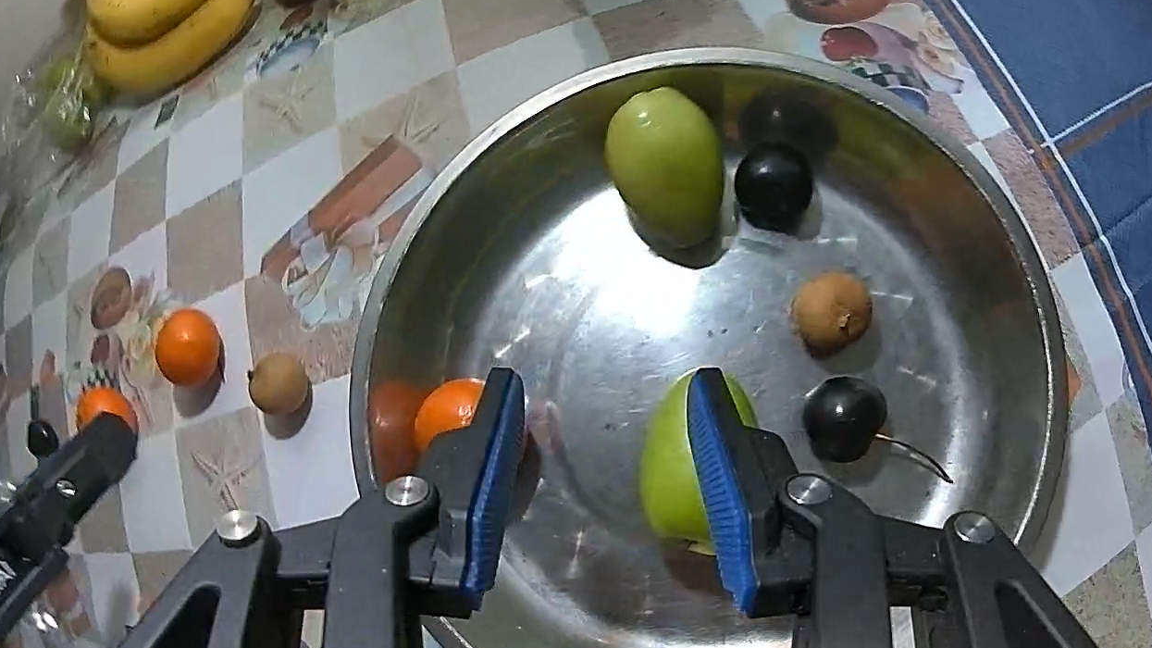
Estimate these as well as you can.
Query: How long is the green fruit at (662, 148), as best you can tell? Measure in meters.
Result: Estimated 0.055 metres.
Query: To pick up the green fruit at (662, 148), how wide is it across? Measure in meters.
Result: About 0.037 metres.
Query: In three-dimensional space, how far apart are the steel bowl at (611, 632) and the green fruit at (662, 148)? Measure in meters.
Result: The distance is about 0.164 metres.
